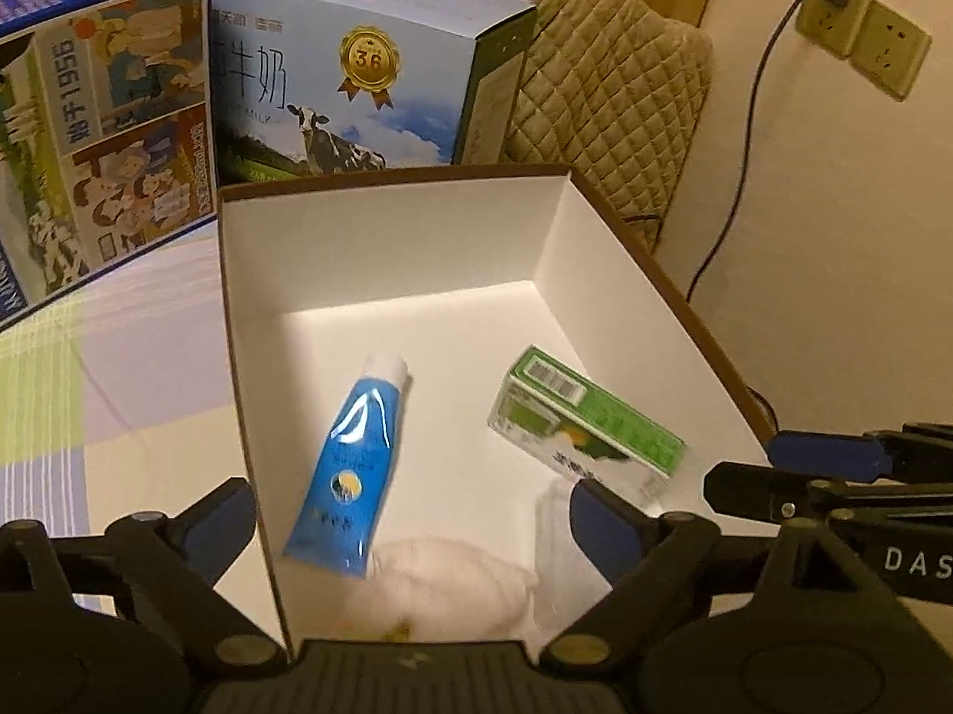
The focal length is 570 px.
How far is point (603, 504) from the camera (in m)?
0.121
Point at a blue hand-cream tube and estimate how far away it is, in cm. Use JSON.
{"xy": [336, 520], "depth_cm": 31.2}
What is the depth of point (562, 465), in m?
0.349
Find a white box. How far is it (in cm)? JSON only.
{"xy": [451, 268], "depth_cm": 42.6}
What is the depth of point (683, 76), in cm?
60.6
